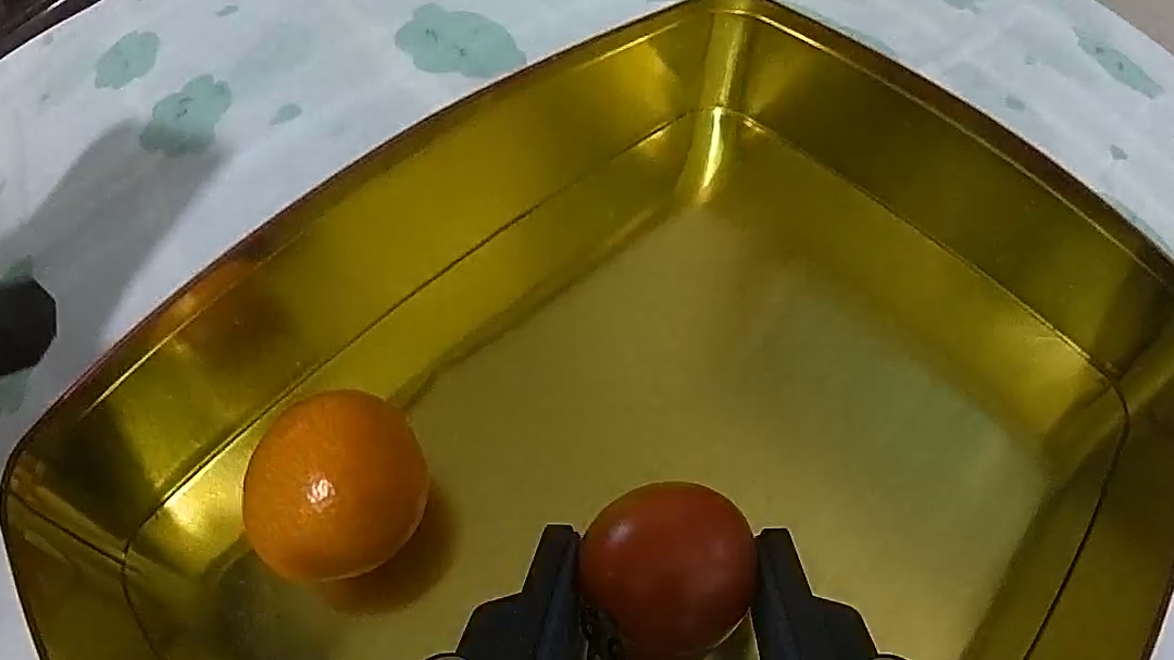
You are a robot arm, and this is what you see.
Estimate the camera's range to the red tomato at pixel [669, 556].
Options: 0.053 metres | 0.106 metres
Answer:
0.106 metres
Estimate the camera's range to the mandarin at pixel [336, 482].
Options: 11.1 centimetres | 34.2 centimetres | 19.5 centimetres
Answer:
11.1 centimetres
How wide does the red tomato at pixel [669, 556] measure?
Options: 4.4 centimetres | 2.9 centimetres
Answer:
2.9 centimetres
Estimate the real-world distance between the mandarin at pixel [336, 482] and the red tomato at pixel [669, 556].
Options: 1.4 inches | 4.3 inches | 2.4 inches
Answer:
2.4 inches
